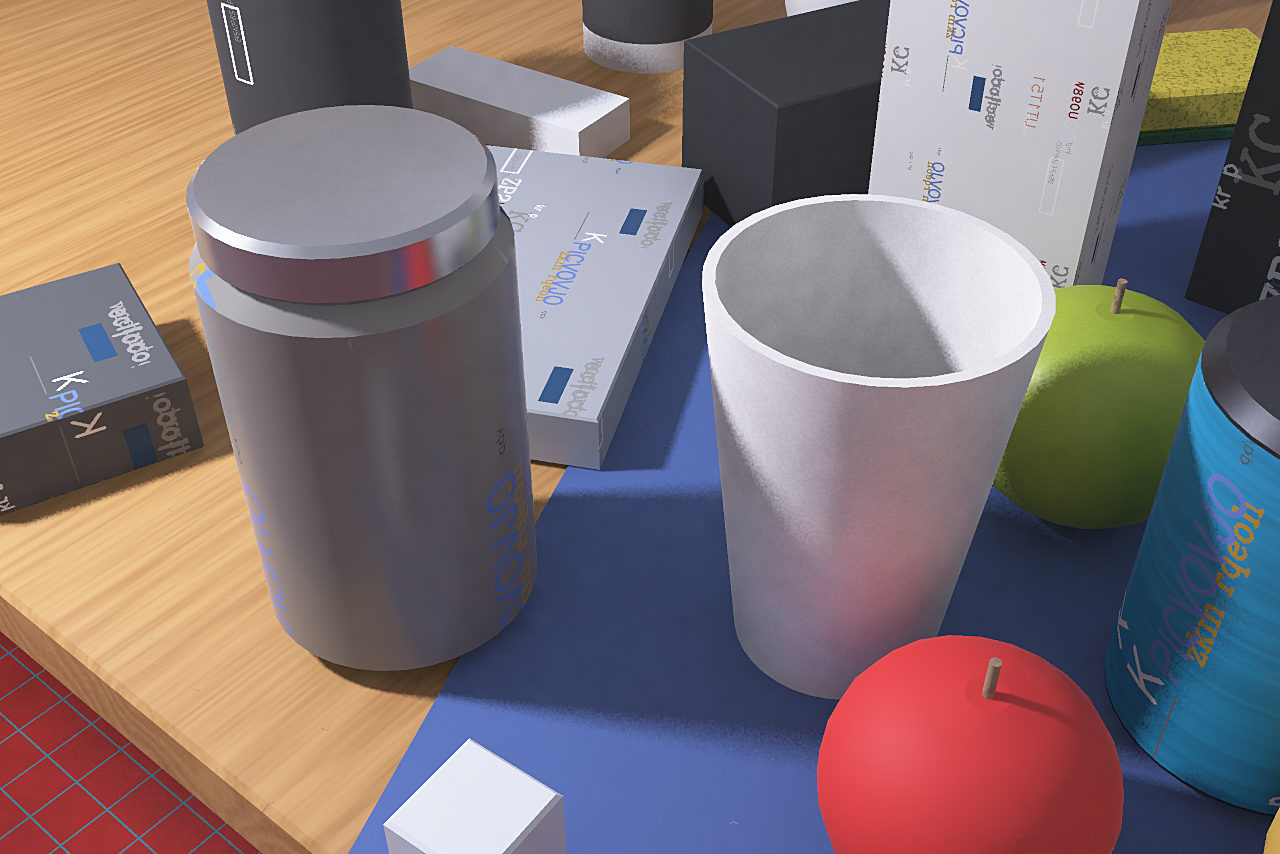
distance from the cup near (855, 453) to the surface at (334, 216) is roughly 0.124 m
Between the block near (519, 105) and the surface at (1082, 428), the one more in the foreground is the surface at (1082, 428).
The estimated depth of the jar near (371, 378) from the camera is 0.303 m.
In the real scene, the jar near (371, 378) and the block near (519, 105) are separated by 0.321 m, point to point.
